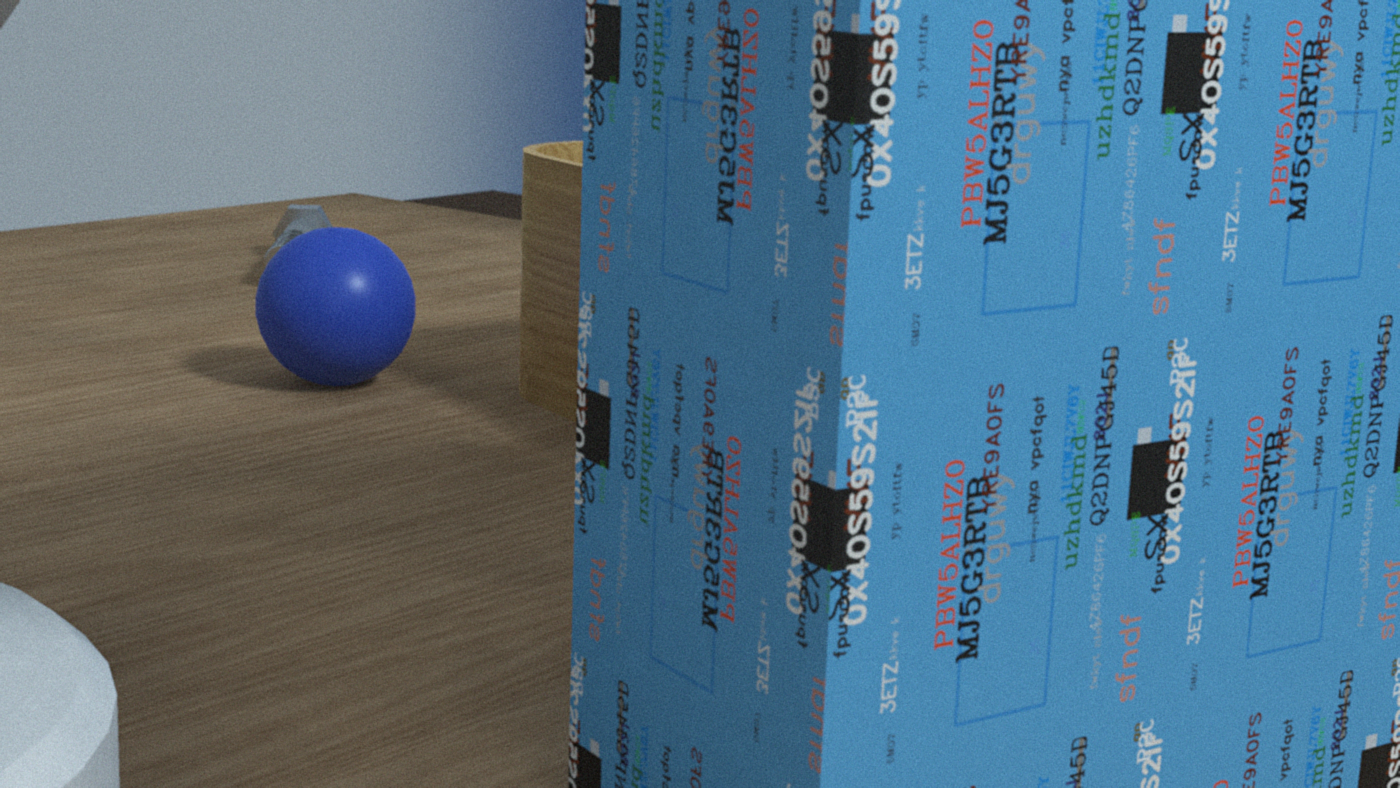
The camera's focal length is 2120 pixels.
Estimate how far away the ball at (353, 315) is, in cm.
56.0
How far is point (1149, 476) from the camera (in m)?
0.281
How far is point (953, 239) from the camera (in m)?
0.253
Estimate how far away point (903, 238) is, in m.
0.249
